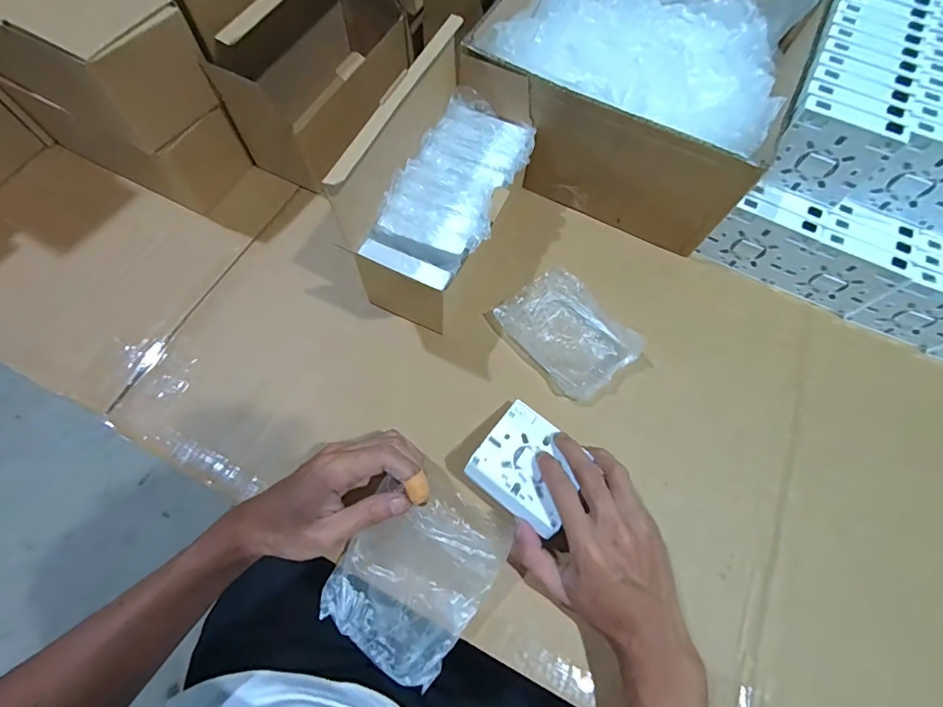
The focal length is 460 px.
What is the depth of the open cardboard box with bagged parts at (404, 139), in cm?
44.5
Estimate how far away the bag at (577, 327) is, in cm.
47.6
